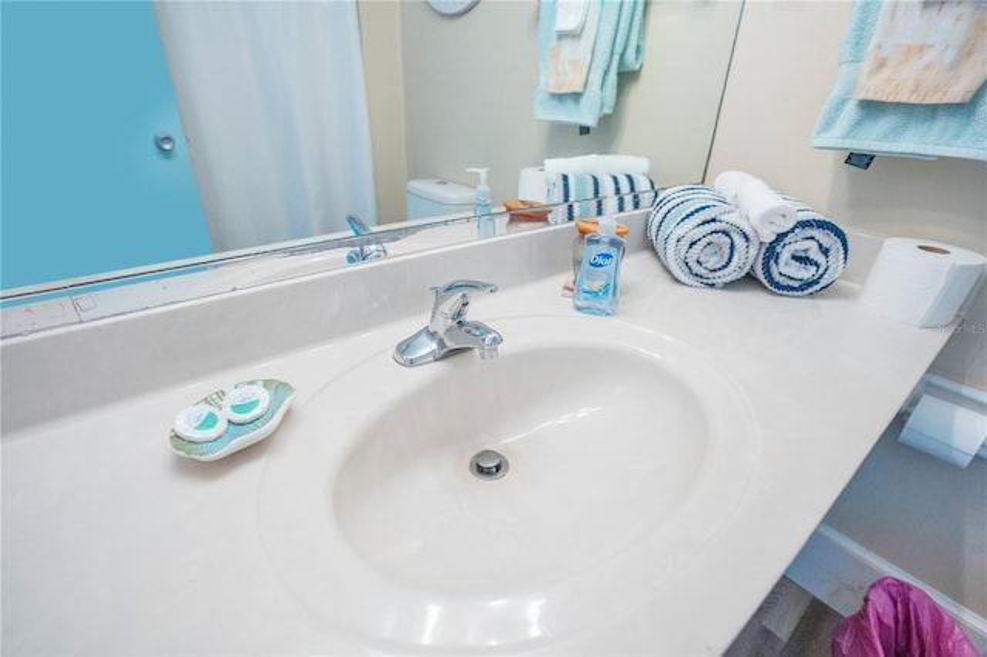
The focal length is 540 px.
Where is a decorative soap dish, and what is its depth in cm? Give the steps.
Location: (230, 420)
Edges: (171, 446), (293, 390)
Apparent span = √((293 − 171)² + (446 − 390)²) = 134 px
True span ≈ 12.5 cm
Depth = focal length × true span / apparent span = 540 × 12.5 / 134 = 50.4 cm
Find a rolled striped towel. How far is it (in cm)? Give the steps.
Location: (702, 236)
Edges: (656, 201), (747, 272)
Apparent span = √((747 − 656)² + (272 − 201)²) = 115 px
True span ≈ 18.0 cm
Depth = focal length × true span / apparent span = 540 × 18.0 / 115 = 84.5 cm
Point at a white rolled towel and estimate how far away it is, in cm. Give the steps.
Location: (757, 204)
Edges: (719, 175), (790, 229)
Apparent span = √((790 − 719)² + (229 − 175)²) = 89 px
True span ≈ 13.1 cm
Depth = focal length × true span / apparent span = 540 × 13.1 / 89 = 79.5 cm
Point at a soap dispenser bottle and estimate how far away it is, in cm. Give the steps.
Location: (600, 270)
Edges: (592, 313), (609, 216)
Apparent span = √((609 − 592)² + (313 − 216)²) = 98 px
True span ≈ 13.7 cm
Depth = focal length × true span / apparent span = 540 × 13.7 / 98 = 75.5 cm
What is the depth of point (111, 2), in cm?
51.1
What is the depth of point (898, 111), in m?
0.745
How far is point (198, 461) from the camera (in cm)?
49.8
